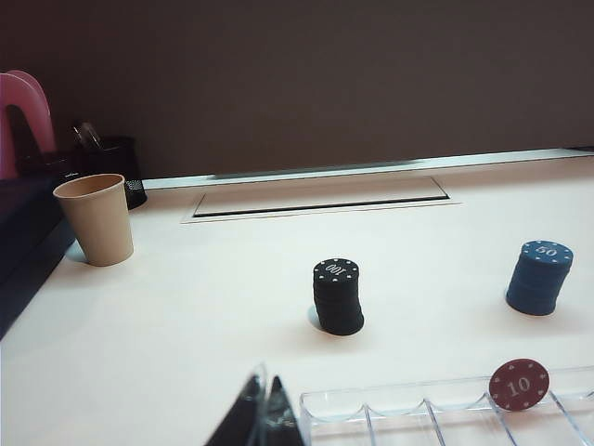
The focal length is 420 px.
For which would a laser rangefinder at the camera measure a longer light flight time: the chip near x=518, y=385 or the paper cup near x=91, y=200?
the paper cup

Assuming the chip near x=518, y=385 and the paper cup near x=91, y=200 were identical in real size, which would cover more pixels, the chip near x=518, y=385 or the paper cup near x=91, y=200?
the chip

If we keep only the pixel columns to the left of the chip near x=518, y=385's center, is the paper cup near x=91, y=200's center kept?
yes

If you sort the chip near x=518, y=385 and the paper cup near x=91, y=200 by negative x ascending, which is at index 0, the paper cup near x=91, y=200 or the chip near x=518, y=385?
the chip

